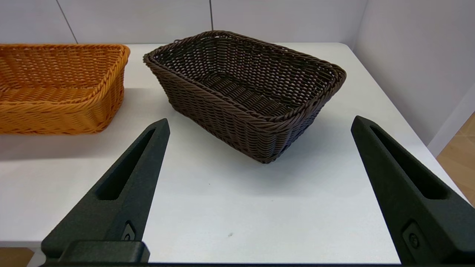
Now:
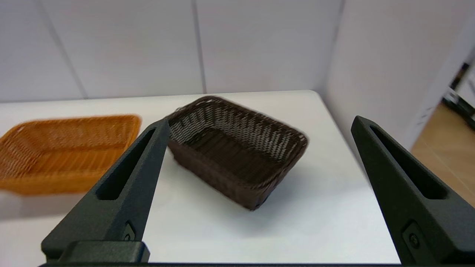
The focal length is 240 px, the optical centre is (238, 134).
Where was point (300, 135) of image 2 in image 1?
[334, 67]
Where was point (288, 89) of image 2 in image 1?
[311, 41]
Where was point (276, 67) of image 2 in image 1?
[300, 10]
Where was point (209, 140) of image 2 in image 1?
[214, 85]
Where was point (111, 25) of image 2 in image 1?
out of view
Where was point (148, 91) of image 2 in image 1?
[147, 36]
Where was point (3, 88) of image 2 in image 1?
out of view
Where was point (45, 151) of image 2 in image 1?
[15, 87]
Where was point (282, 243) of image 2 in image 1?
[306, 204]
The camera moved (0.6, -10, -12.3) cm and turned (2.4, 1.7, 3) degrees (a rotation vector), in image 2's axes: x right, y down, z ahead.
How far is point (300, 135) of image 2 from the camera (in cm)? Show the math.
Same point in image 1: (334, 67)
Lens distortion: small
Corrected for the turn = (334, 67) rotated by (-2.4, -1.7, -3) degrees = (322, 74)
Disparity in y = 74 - 135 = -61 px
Pixels from centre = 74 - 134 = -60 px
Depth = (focal length * move down - pixels from centre * move ahead) / disparity = (240 * (-10) - (-60) * (-12.3)) / (-61) = (-2400 - 738) / (-61) = -3138 / (-61) = 51.4 cm
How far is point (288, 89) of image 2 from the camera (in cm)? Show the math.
Same point in image 1: (311, 41)
Lens distortion: small
Corrected for the turn = (311, 41) rotated by (-2.4, -1.7, -3) degrees = (298, 50)
Disparity in y = 50 - 89 = -39 px
Pixels from centre = 50 - 134 = -84 px
Depth = (focal length * move down - pixels from centre * move ahead) / disparity = (240 * (-10) - (-84) * (-12.3)) / (-39) = (-2400 - 1033.2) / (-39) = -3433.2 / (-39) = 88.0 cm
